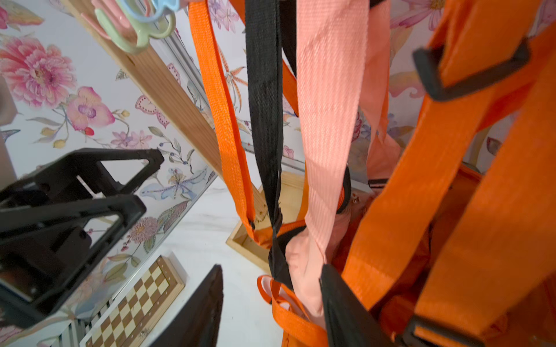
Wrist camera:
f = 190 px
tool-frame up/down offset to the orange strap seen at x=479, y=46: 4 inches up.
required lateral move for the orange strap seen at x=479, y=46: Right.
